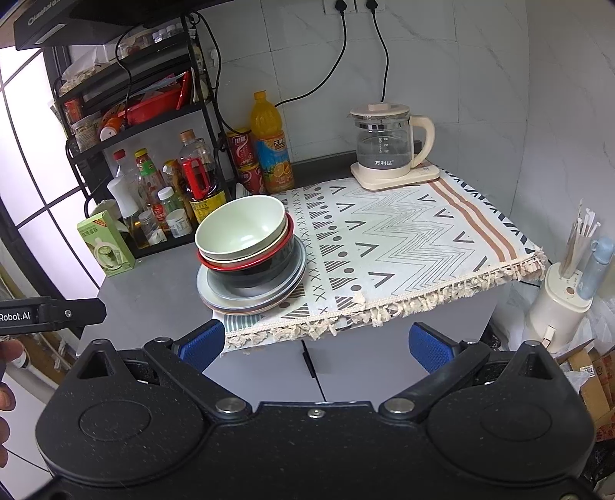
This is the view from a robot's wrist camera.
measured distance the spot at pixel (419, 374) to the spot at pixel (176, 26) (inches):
41.9
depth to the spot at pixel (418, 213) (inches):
23.1
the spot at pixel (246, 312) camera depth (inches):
16.3
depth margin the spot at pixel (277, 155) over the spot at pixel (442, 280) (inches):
9.6
